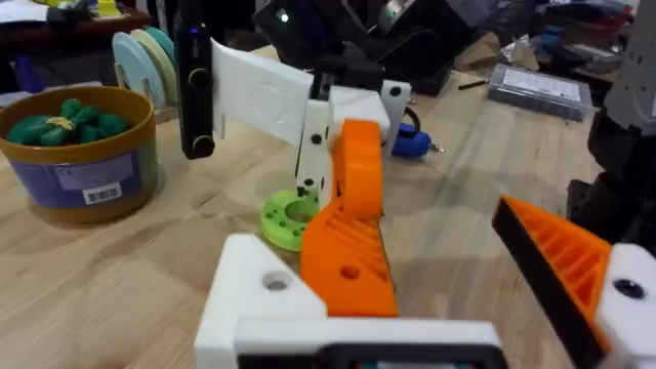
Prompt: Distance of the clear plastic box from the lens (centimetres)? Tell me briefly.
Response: 75.7 cm.

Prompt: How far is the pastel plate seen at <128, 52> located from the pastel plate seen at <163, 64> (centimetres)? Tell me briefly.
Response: Just about 4.8 cm.

